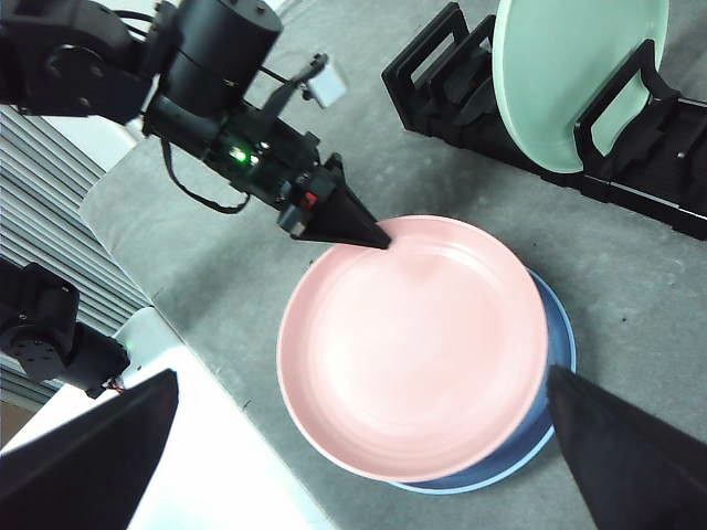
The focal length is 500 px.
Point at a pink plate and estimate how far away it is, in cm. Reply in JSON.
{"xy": [414, 342], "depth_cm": 38.4}
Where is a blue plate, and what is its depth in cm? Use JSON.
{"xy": [558, 330], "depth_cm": 36.8}
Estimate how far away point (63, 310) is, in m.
0.486
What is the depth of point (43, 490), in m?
0.079
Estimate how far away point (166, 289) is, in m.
0.606
